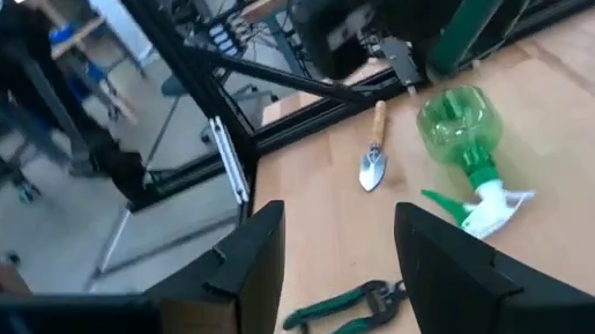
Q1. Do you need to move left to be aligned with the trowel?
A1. no

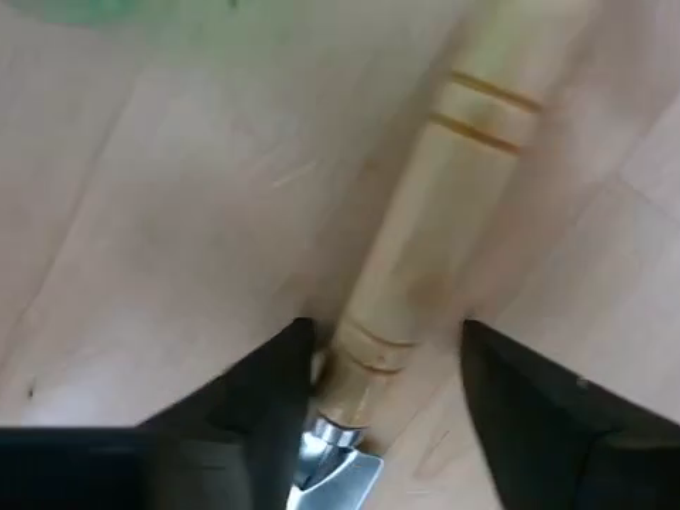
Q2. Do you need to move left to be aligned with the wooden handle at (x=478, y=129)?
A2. no

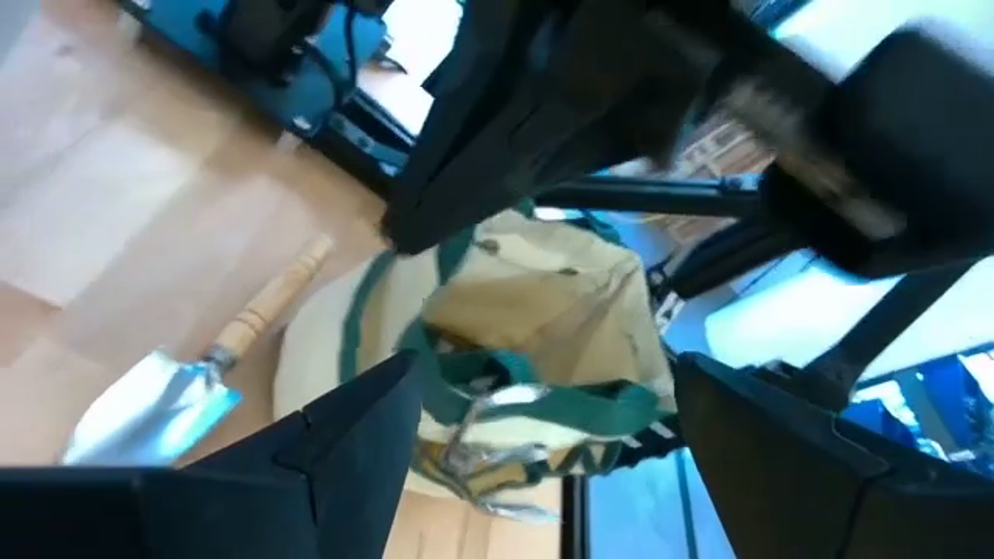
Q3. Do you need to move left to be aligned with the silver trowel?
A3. yes

